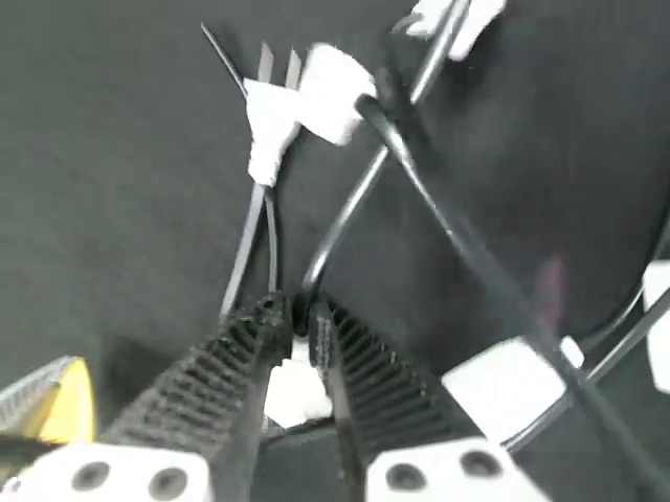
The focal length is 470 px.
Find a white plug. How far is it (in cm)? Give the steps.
Position in the image: (273, 107)
Opposite edges: (271, 84), (275, 182)
Apparent size = sqrt((275 - 271)^2 + (182 - 84)^2) = 98 px
Real size ≈ 4.2 cm
Distance = focal length * real size / apparent size = 470 * 4.2 / 98 = 20.1 cm
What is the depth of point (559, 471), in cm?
22.0
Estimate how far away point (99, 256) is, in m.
0.237
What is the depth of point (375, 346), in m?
0.110
